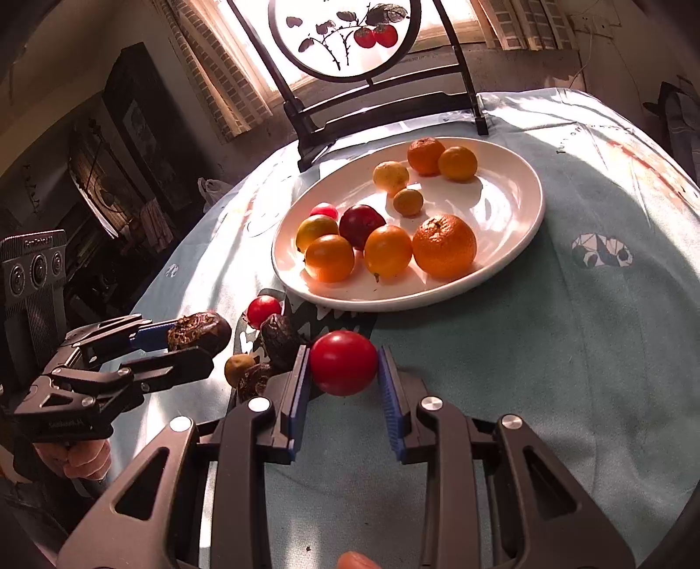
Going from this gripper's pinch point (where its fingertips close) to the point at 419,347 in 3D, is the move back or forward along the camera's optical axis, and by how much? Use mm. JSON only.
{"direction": "forward", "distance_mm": 29}

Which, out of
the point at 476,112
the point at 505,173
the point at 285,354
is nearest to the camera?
the point at 285,354

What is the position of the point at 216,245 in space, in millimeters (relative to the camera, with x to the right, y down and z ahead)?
(-219, -67, 414)

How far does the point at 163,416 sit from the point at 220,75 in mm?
1358

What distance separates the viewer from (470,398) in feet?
0.406

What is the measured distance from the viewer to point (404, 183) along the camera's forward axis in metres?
0.266

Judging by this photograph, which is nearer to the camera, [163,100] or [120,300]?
[163,100]

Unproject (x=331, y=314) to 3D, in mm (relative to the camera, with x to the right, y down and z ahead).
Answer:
(-12, 23, 211)

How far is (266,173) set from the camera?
0.602 metres

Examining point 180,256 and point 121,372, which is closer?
point 121,372

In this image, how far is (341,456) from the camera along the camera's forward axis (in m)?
0.133

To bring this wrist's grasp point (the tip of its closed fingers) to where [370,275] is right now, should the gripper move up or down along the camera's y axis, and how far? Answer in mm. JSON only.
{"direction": "up", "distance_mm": 44}

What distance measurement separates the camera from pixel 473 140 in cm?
24.8

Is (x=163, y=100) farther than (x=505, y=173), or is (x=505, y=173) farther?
(x=163, y=100)

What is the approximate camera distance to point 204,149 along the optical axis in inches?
54.49

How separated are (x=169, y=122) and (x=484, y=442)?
1916mm

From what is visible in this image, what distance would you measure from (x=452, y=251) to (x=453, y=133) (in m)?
0.316

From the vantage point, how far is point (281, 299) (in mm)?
251

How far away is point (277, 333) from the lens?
0.543ft

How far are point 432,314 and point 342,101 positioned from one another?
0.454m

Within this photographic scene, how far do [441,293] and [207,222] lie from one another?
20.69 inches

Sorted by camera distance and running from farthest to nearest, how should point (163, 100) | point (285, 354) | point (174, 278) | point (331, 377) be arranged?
point (163, 100)
point (174, 278)
point (285, 354)
point (331, 377)

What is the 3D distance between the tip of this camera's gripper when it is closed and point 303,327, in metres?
0.094

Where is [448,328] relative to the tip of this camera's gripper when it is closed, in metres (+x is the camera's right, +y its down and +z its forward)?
(0.062, -0.010, 0.028)

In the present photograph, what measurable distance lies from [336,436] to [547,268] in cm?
17.5

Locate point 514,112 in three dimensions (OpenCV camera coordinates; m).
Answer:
(0.296, -0.304, 0.332)

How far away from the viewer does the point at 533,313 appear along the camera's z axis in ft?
0.442
